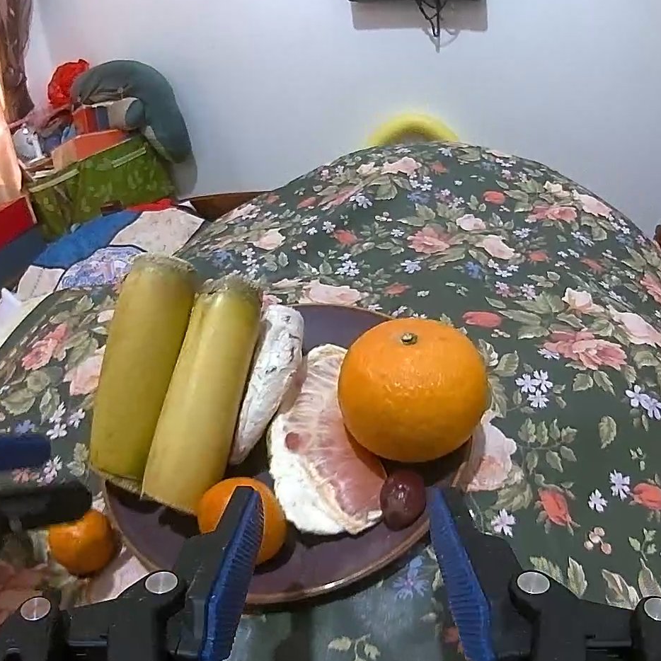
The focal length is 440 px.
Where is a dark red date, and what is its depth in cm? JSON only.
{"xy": [403, 491], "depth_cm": 17.5}
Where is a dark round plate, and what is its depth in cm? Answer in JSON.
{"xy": [335, 562], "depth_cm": 16.7}
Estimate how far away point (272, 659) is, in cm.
14.5
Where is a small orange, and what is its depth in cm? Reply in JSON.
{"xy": [81, 541], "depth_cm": 16.6}
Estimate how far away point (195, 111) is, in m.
1.363
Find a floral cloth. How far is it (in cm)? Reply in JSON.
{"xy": [569, 349], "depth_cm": 26.1}
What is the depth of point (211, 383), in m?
0.186
